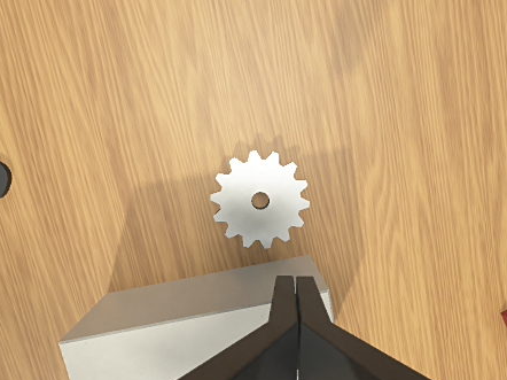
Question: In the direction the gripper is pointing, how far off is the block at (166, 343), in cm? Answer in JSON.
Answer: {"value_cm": 2.5}

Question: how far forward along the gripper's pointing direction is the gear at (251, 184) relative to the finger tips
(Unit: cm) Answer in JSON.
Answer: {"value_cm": 7.7}

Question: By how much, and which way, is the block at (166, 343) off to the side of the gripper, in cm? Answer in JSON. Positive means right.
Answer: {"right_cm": -5.2}

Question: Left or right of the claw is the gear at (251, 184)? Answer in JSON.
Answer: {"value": "left"}

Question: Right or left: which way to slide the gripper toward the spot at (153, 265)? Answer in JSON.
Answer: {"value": "left"}

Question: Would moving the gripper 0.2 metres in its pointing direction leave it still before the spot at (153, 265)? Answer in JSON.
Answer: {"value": false}

